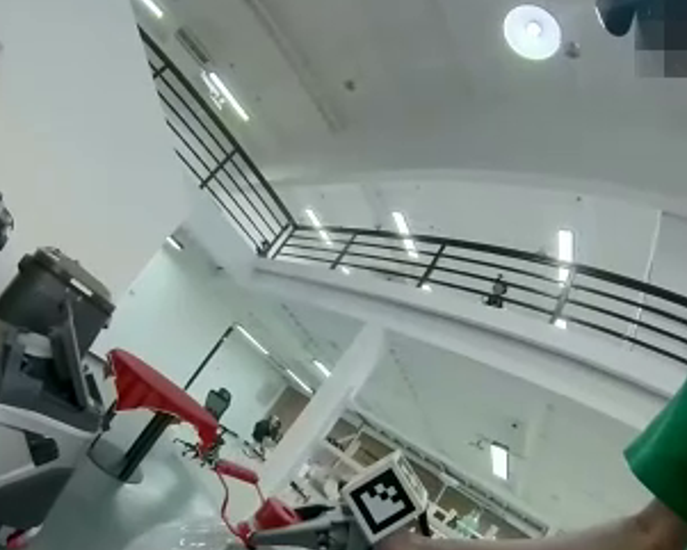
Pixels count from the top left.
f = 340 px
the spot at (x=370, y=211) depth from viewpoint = 8.33 meters
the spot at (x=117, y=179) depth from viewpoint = 2.27 meters
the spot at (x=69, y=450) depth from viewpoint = 0.81 meters
